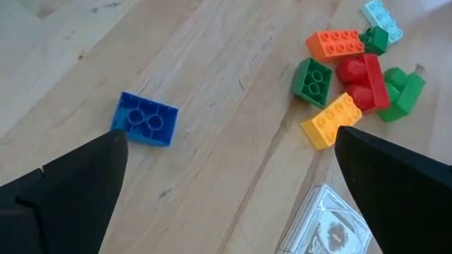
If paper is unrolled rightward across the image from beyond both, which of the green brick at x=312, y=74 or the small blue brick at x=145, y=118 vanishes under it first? the small blue brick
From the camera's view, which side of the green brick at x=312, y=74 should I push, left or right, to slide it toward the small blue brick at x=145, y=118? right
